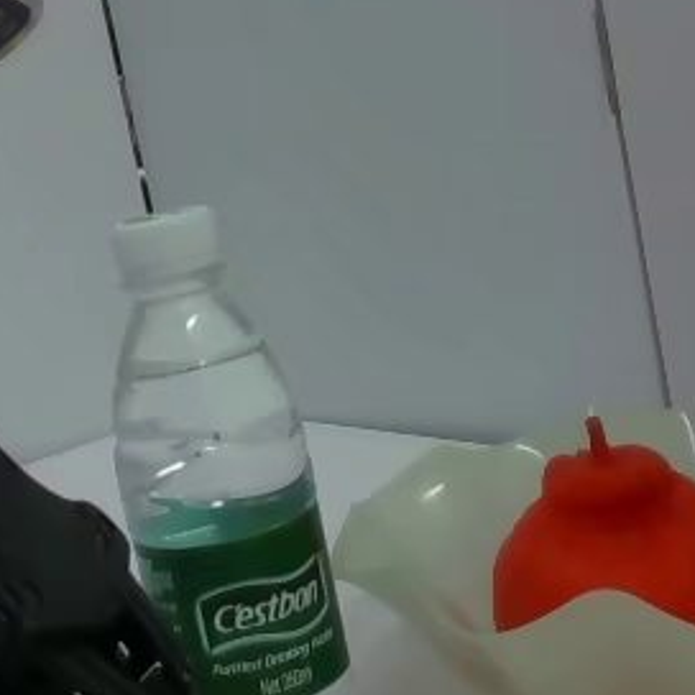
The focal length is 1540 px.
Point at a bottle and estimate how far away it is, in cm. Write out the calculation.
Pixel: (226, 499)
Opposite edges: (119, 481), (305, 445)
Apparent size = √((305 - 119)² + (481 - 445)²) = 189 px
Actual size ≈ 5.7 cm
Depth = focal length · actual size / apparent size = 1540 · 5.7 / 189 = 46.4 cm
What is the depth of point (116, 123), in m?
1.019
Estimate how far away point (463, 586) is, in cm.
55.5
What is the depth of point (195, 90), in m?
0.957
